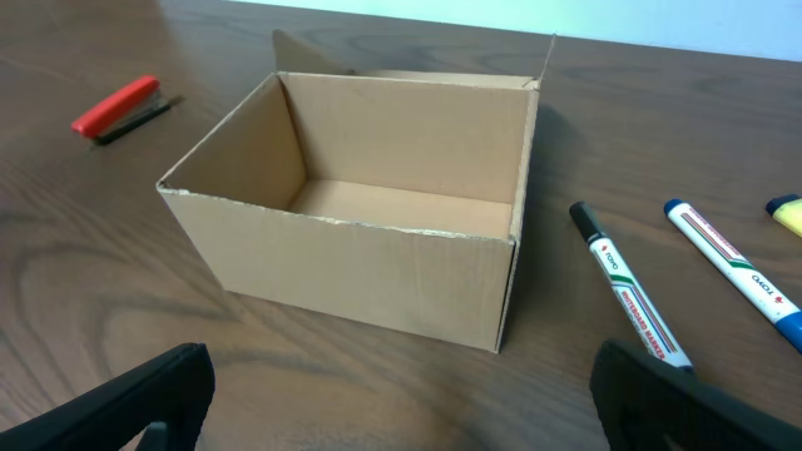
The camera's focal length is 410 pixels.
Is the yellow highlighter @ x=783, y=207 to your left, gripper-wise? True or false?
False.

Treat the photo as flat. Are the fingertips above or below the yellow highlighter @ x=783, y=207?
Below.

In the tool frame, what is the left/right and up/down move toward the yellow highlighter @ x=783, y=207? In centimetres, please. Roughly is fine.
Right 27 cm / down 4 cm.

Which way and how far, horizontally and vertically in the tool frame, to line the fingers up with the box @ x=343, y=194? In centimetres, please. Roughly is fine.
Left 5 cm / down 5 cm.

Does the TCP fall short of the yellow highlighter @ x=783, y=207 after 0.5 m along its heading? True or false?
False.

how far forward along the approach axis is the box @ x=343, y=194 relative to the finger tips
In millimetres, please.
249 mm.

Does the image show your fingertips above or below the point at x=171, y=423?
Above.

